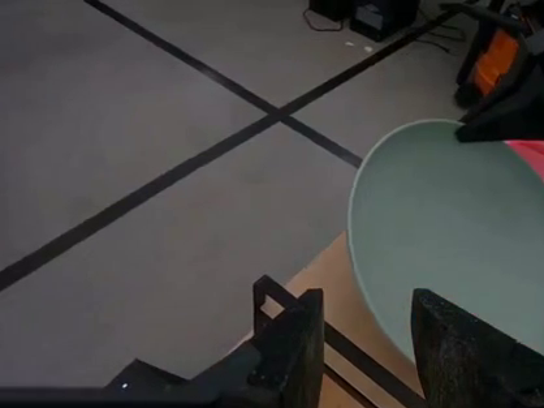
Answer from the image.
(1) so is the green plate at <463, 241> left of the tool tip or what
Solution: No.
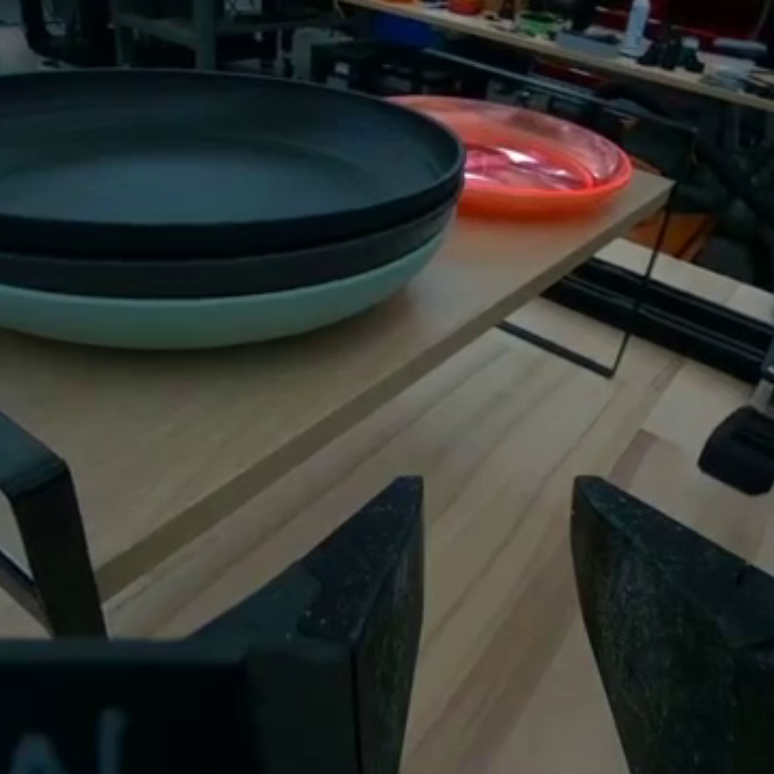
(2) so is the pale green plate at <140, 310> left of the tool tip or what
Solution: Yes.
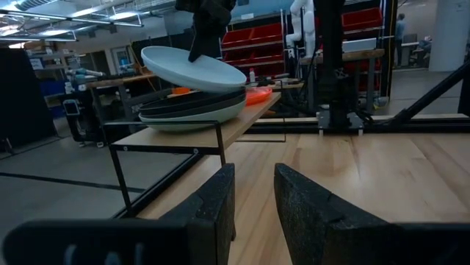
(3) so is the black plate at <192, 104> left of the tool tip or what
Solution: Yes.
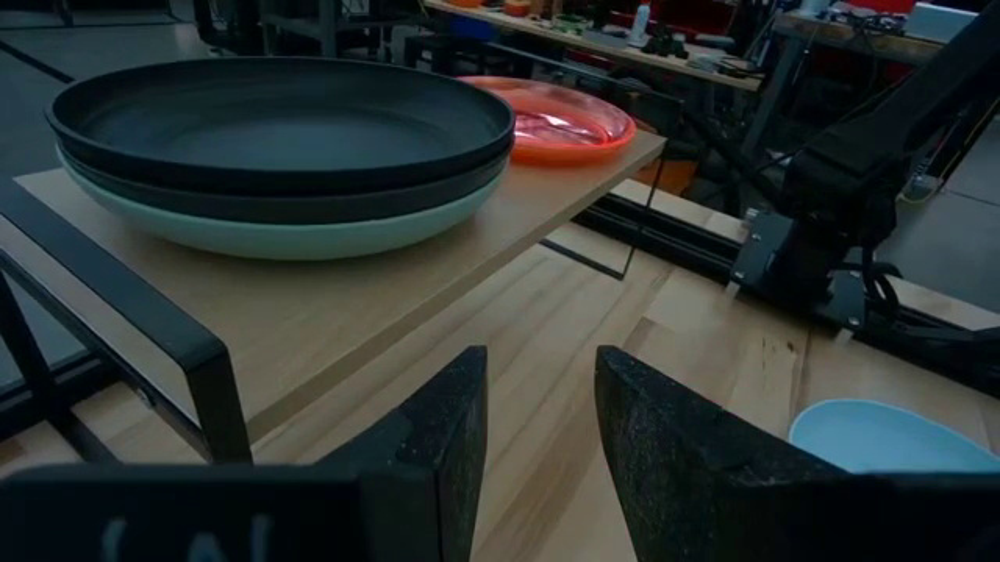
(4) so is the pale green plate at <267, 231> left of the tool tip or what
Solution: Yes.
